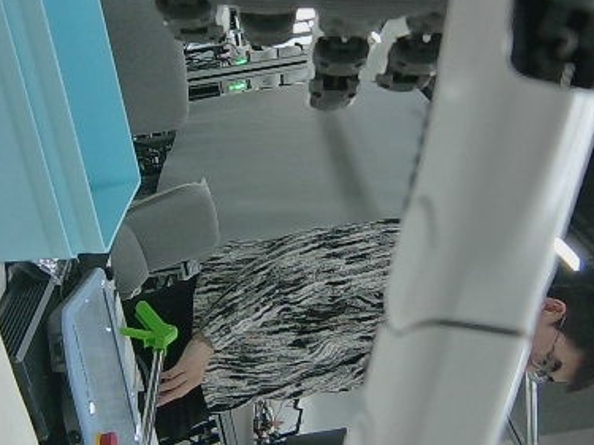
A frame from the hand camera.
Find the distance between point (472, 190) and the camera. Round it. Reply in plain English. It's 12 centimeters away.
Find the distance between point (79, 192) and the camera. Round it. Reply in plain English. It's 67 centimeters away.
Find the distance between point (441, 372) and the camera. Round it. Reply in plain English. It's 15 centimeters away.
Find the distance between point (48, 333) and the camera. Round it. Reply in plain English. It's 86 centimeters away.
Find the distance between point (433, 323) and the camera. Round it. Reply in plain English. It's 15 centimeters away.
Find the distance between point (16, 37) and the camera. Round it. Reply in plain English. It's 62 centimeters away.
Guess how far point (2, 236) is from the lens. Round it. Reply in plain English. It's roughly 67 centimeters from the lens.
